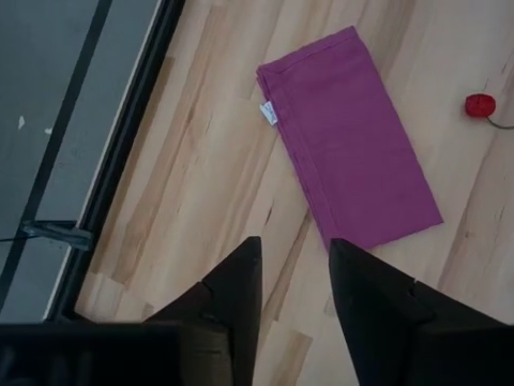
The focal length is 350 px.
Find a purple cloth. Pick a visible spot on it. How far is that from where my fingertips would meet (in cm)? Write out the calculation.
Where the fingertips would meet: at (296, 257), depth ≈ 11.0 cm
Purple cloth: at (360, 173), depth ≈ 36.0 cm
Forward = object depth - fingertip depth = 36.0 - 11.0 = 25.0 cm
Right of the fingertips ≈ 9.0 cm
Down from the fingertips ≈ -4.3 cm
Straight-line distance = √(forward² + right² + down²) = √(25.0² + 9.0² + (-4.3)²) = 26.9 cm
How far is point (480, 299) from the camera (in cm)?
32.7
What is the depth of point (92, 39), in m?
1.527
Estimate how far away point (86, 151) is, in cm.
147.2
